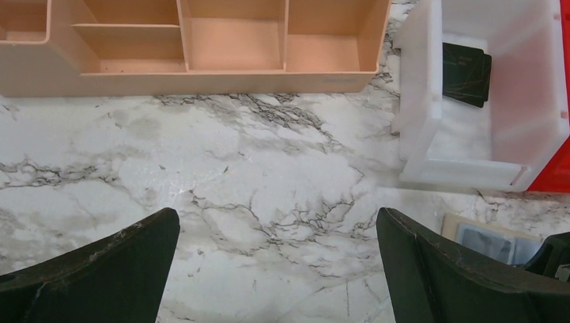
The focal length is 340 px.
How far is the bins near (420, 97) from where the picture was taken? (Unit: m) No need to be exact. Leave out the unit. 0.28
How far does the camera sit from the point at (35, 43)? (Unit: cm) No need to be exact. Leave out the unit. 23
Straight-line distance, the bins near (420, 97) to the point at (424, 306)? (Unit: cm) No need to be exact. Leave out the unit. 22
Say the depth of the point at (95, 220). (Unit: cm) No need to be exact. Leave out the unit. 29
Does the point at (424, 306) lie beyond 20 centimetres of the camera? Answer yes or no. no
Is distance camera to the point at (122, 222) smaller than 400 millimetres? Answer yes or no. yes
